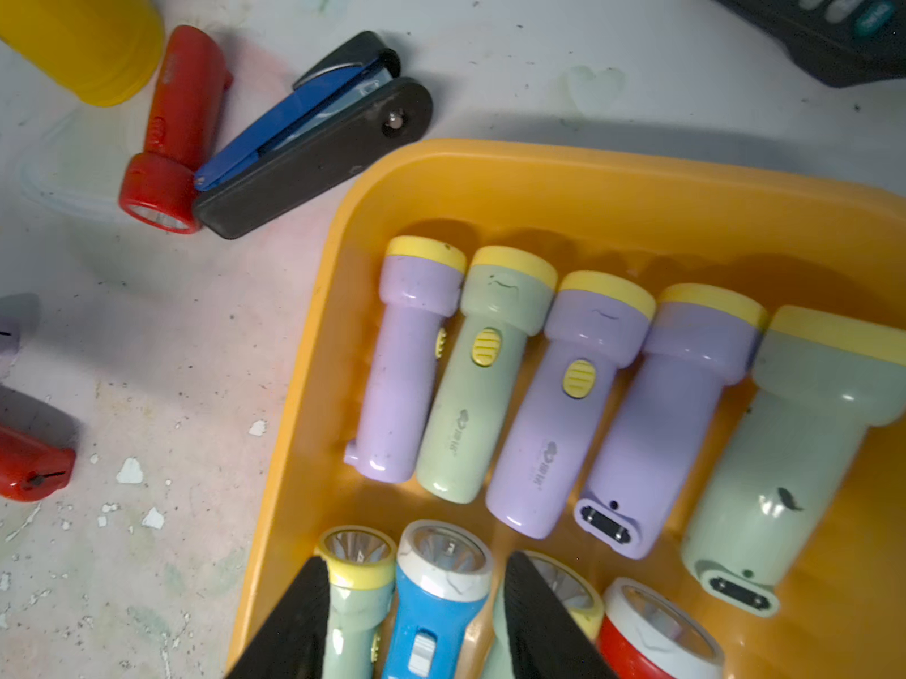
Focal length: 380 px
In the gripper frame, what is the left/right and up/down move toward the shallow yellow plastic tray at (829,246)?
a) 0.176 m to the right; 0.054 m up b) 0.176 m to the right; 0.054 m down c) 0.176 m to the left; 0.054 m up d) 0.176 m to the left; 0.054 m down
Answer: a
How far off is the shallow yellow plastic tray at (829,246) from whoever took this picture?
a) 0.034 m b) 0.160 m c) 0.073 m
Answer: b
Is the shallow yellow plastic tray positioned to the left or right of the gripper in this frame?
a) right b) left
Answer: a
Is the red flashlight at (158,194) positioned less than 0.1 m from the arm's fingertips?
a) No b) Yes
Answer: a
